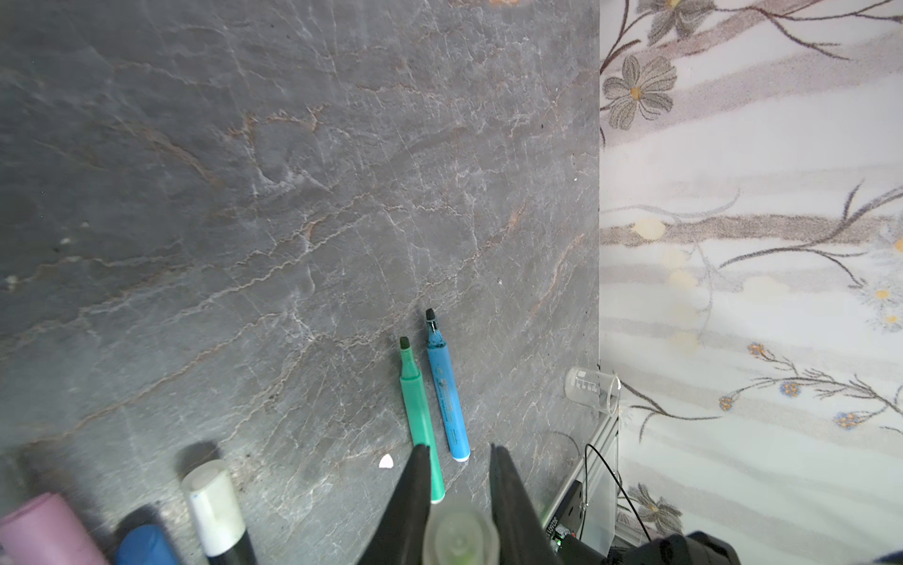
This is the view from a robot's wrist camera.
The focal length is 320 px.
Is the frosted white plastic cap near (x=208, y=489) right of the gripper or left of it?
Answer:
Left, that's it.
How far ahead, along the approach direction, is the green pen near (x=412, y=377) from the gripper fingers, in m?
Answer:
0.094m along the approach axis.
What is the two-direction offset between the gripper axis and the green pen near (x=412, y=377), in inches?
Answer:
The gripper should go 1.2in left and 2.2in down.
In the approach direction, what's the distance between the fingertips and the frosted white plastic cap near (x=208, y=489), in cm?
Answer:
Approx. 1.6cm.
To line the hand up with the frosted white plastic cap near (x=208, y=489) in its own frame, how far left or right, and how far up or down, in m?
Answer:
The gripper should go 0.099m left and 0.038m down.
